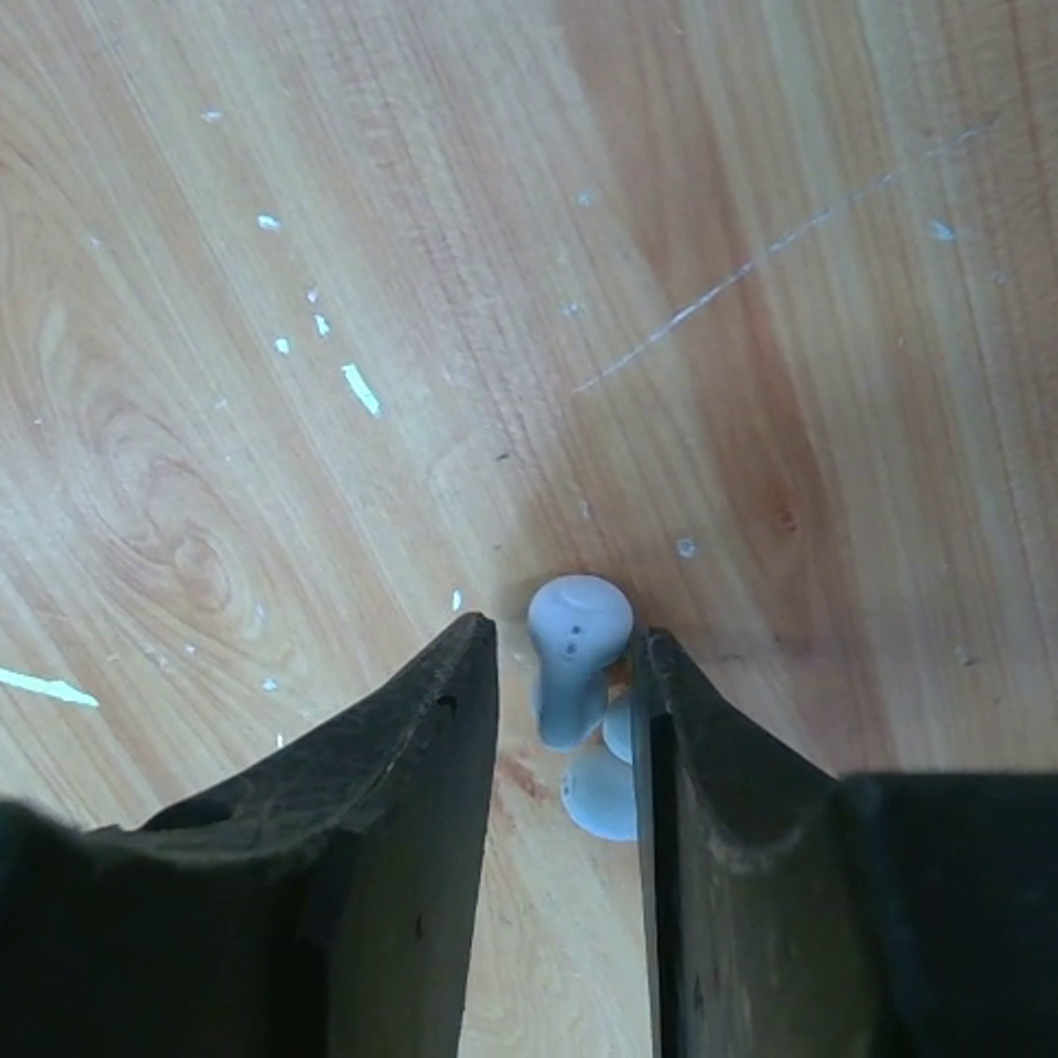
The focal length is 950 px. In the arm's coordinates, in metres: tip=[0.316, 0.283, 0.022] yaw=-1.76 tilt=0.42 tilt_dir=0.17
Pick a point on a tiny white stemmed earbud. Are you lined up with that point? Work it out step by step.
Tiny white stemmed earbud: at (574, 629)
Spot straight below the gripper: (561, 636)
Offset right in the picture ≈ 0.002 m
Offset up in the picture ≈ 0.001 m
Picture right, in the arm's axes = (cos(yaw), sin(yaw)) = (cos(-1.76), sin(-1.76)) = (-0.188, -0.982)
Picture up, in the arm's axes = (-sin(yaw), cos(yaw)) = (0.982, -0.188)
Move = offset right × picture right + offset up × picture up = 0.002 × (-0.188, -0.982) + 0.001 × (0.982, -0.188) = (0.001, -0.002) m
Goal = tip + move = (0.316, 0.283) + (0.001, -0.002) = (0.317, 0.281) m
Distance to move = √(0.001² + (-0.002)²) = 0.002 m
Lined up (within 0.02 m)? 0.002 < 0.02, so yes
